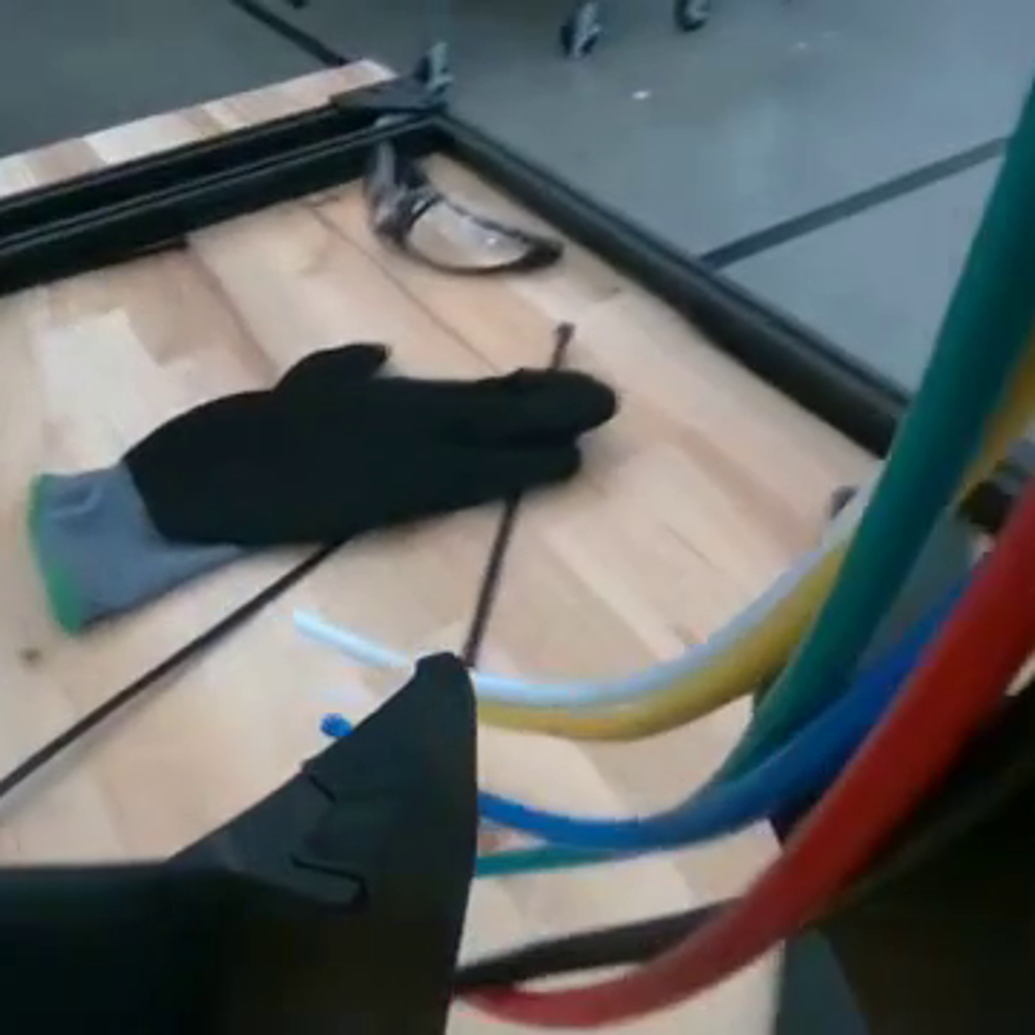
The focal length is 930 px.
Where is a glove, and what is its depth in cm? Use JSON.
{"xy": [340, 455], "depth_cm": 37.3}
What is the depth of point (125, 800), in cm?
28.8
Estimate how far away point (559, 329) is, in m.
0.46
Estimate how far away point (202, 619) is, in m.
0.34
